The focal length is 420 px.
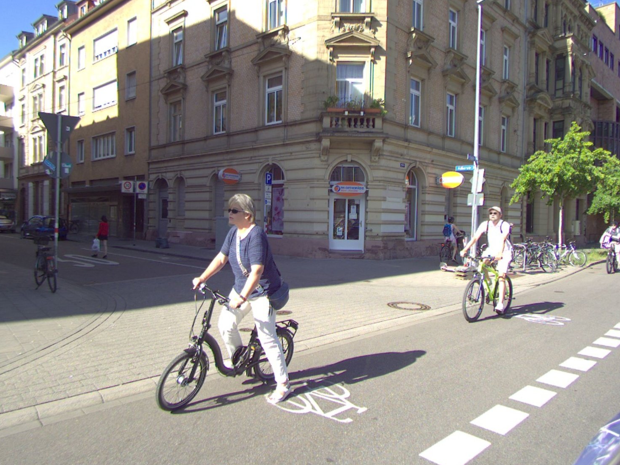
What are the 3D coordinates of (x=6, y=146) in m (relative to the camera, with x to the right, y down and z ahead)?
(-29.63, -8.11, 38.63)

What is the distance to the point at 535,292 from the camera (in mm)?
10262

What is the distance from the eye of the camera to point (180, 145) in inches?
845

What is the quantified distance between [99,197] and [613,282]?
31.4 meters

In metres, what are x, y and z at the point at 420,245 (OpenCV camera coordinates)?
(4.61, 0.53, 18.06)

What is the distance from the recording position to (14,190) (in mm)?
35974

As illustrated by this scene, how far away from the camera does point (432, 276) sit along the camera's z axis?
483 inches

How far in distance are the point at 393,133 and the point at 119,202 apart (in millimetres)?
17420

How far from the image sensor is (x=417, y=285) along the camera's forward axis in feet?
35.0

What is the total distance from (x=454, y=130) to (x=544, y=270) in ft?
27.3

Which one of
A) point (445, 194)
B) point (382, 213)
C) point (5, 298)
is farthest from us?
point (445, 194)

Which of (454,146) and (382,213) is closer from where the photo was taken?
(382,213)

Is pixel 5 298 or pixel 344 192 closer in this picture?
pixel 5 298

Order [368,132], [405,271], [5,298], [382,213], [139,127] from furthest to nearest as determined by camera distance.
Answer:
[139,127] > [382,213] > [368,132] > [405,271] > [5,298]

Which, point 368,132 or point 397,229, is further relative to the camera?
point 397,229

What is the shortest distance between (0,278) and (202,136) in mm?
12457

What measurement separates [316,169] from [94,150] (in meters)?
19.0

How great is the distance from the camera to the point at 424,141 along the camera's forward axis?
18.1 meters

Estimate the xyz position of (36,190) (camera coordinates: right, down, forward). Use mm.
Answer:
(-22793, -3315, 33255)

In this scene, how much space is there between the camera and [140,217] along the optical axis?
81.4 feet

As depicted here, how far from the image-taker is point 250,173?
60.2 feet

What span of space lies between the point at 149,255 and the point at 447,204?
13.8 meters

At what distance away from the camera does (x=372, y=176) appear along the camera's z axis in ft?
53.6
